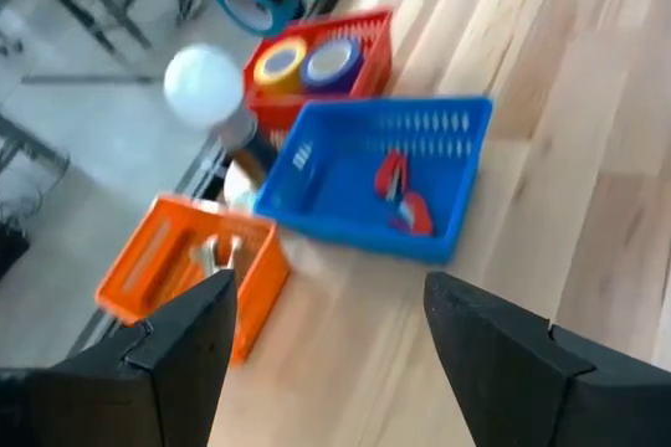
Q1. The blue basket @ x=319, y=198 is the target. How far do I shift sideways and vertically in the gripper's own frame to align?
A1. Right: 1.0 centimeters, then down: 4.3 centimeters.

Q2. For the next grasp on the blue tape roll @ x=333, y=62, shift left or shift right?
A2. Right.

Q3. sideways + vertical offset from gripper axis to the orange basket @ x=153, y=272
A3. Left: 14.8 centimeters, then down: 11.7 centimeters.

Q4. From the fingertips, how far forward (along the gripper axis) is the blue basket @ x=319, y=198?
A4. About 25.0 centimeters.

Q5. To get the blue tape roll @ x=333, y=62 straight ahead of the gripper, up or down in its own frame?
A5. Up.

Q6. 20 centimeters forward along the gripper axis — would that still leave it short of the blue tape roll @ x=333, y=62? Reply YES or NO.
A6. YES.

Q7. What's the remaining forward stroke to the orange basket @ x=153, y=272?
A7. About 25.1 centimeters.

